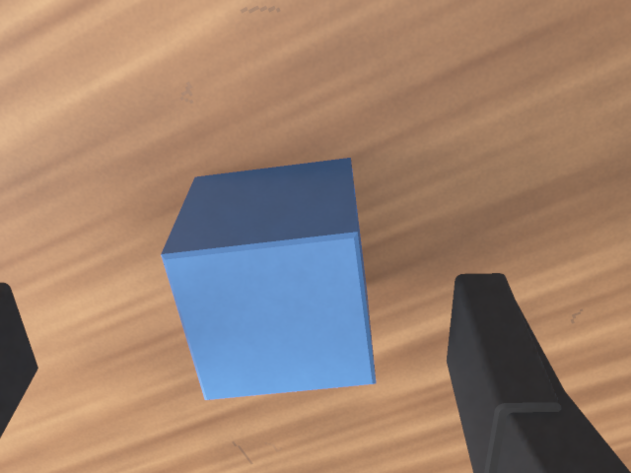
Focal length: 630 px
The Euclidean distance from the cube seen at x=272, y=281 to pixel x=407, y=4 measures 5.6 cm.
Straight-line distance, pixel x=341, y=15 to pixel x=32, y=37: 5.9 cm.
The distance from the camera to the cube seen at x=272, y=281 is 10.7 cm.
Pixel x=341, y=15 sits 11.7 cm from the camera.
